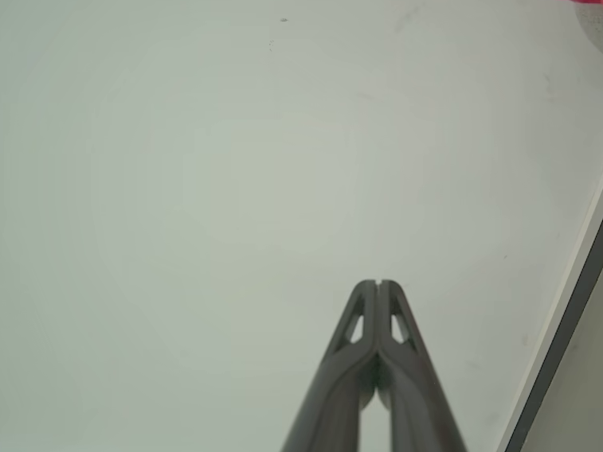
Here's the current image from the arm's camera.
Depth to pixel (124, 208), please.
69.7cm.
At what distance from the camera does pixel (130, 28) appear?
58.1cm.
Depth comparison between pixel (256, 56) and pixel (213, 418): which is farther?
Pixel (213, 418).
